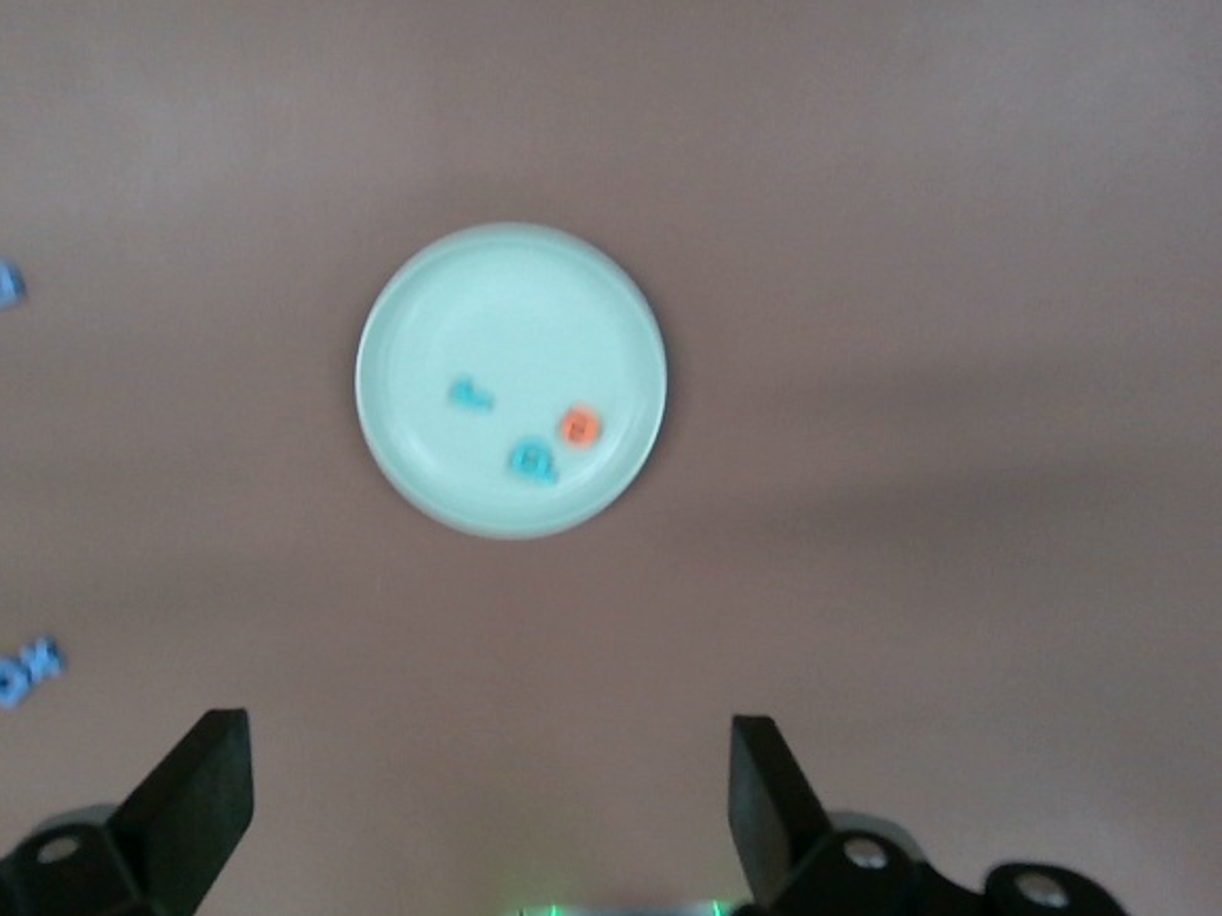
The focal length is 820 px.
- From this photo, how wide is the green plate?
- 199 millimeters
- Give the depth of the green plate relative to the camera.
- 543 millimeters
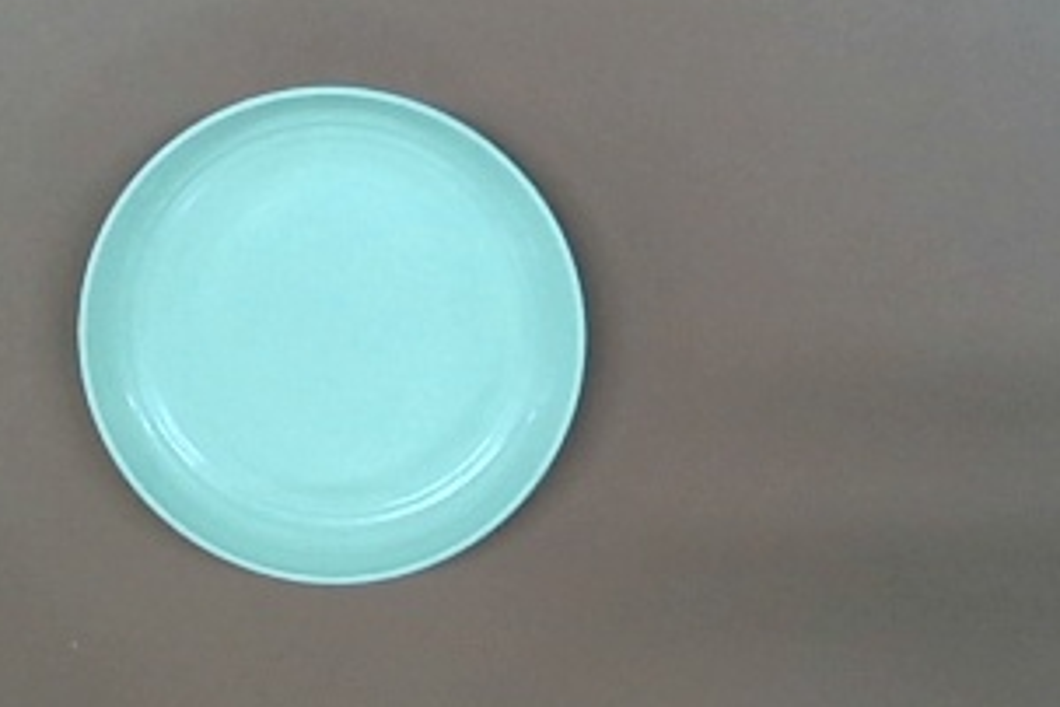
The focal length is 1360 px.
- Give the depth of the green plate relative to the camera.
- 549 millimeters
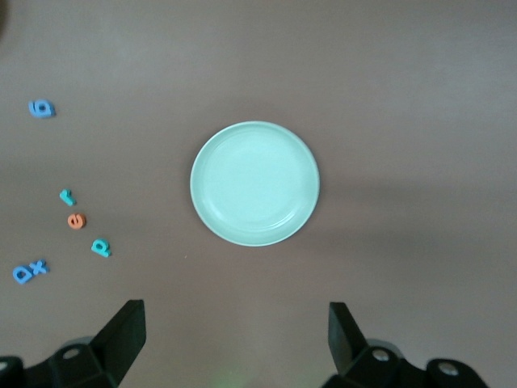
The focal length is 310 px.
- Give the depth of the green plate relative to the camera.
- 502 millimeters
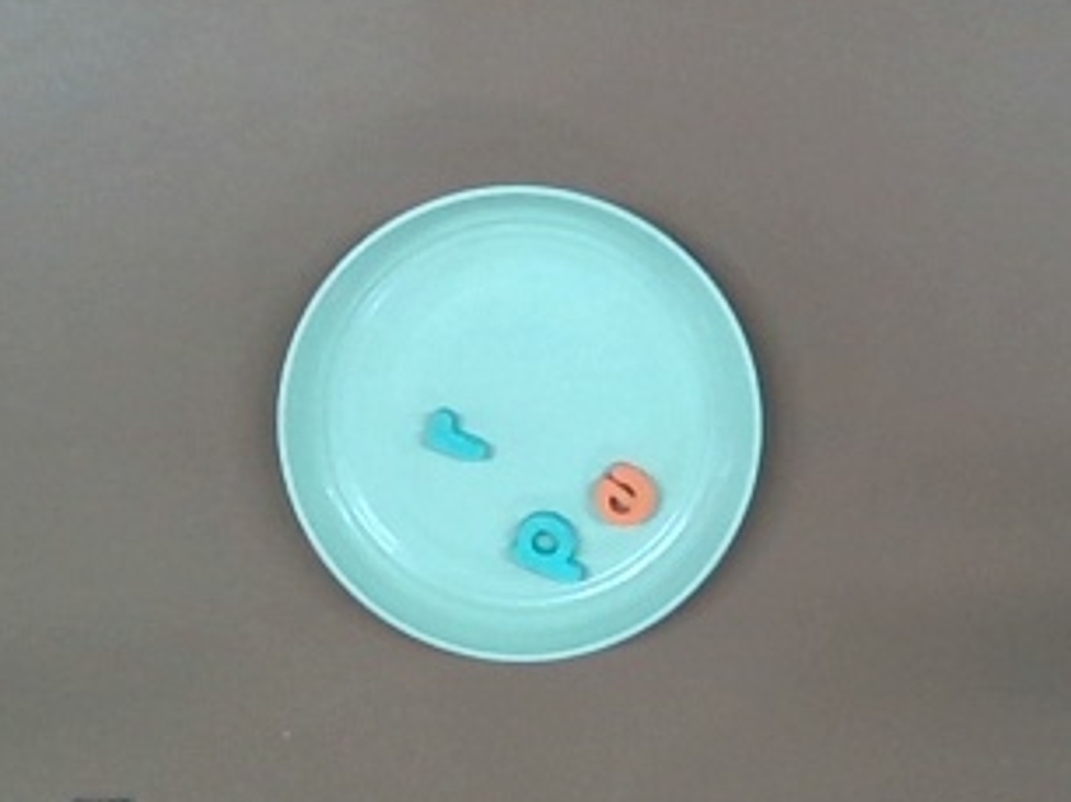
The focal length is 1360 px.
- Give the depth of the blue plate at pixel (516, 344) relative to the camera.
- 572 millimeters
